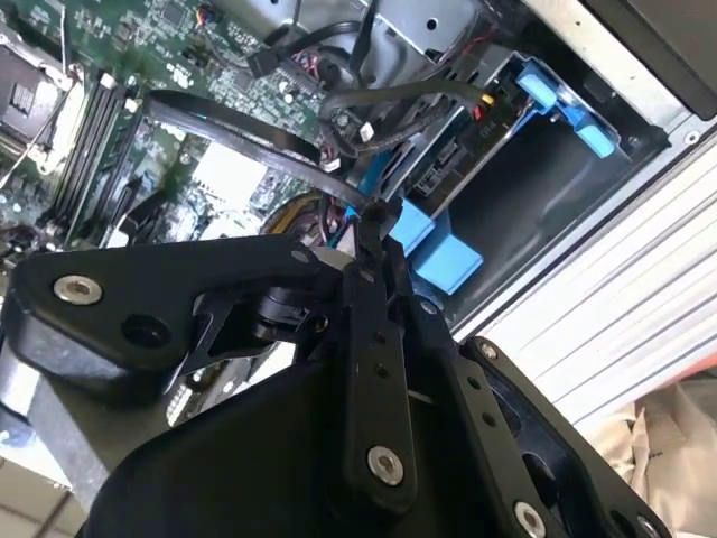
Which of the point at x=418, y=154 and the point at x=654, y=269 is the camera farther from? the point at x=654, y=269
What's the depth to the point at x=201, y=426? 6.5 centimetres
Along the viewing direction, how far away is the point at x=569, y=395? 45.2 centimetres
Identify whichever of the point at x=290, y=184 and the point at x=372, y=358 lies farther from the camera. the point at x=290, y=184
Kindly provide the distance between the point at x=569, y=395 and the point at x=654, y=269. 15.6 centimetres
Please give distance of the point at x=85, y=474 from the point at x=372, y=358. 4.8 centimetres
Give me the depth of the point at x=85, y=474. 6.1 centimetres
